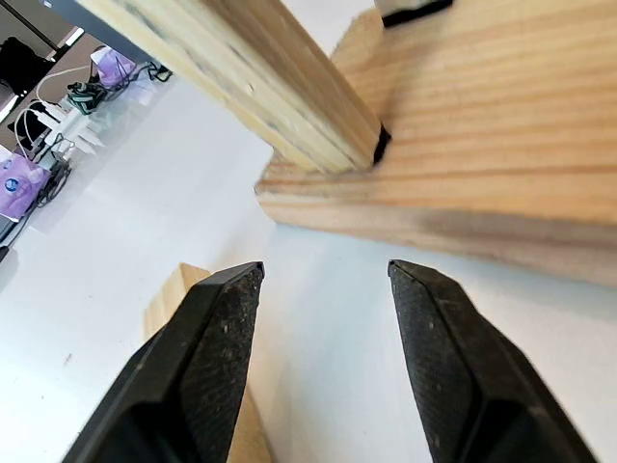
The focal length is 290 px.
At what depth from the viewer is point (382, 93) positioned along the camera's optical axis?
0.146m

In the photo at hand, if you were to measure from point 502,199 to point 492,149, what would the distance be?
0.069 feet

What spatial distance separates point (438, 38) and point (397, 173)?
8.5 centimetres

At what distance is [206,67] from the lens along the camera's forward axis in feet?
0.300

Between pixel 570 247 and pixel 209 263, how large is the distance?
182 millimetres

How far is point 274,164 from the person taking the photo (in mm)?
168

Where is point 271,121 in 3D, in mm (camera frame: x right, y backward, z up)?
(-17, -108, 48)

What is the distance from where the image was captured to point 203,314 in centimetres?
6.4

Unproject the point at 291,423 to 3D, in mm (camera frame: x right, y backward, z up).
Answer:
(-10, -114, -68)

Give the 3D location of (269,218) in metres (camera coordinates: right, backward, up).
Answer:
(-0.030, -0.187, 0.020)

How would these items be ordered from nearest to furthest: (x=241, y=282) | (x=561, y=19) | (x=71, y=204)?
(x=241, y=282) < (x=561, y=19) < (x=71, y=204)

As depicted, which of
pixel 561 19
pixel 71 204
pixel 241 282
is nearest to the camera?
pixel 241 282

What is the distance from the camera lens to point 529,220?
83 millimetres

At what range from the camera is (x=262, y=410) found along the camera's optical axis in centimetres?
12.3

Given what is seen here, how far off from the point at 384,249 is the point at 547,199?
6.3 cm

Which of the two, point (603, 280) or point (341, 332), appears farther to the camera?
point (341, 332)

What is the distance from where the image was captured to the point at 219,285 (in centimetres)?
7.3

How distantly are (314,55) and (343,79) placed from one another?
1.5 cm

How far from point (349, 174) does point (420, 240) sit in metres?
0.042

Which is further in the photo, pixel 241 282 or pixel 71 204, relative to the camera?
pixel 71 204

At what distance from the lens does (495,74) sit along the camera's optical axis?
114 mm

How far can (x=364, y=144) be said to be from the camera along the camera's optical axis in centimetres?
11.7

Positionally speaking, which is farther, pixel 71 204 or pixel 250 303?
pixel 71 204
